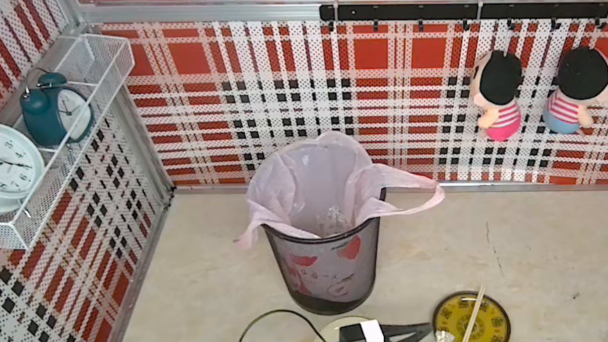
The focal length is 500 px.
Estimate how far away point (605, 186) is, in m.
1.267
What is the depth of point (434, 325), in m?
0.983
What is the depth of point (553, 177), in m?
1.276
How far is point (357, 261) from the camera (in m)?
0.892
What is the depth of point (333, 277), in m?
0.896
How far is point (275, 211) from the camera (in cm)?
88.2
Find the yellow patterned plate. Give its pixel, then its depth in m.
(490, 334), 0.983 m
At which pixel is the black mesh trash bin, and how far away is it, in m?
(324, 274), 0.888 m
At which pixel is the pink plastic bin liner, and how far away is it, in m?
(327, 183), 0.960 m
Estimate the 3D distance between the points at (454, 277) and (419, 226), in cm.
14.4
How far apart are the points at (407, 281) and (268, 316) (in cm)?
55.2
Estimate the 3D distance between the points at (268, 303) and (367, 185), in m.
0.348
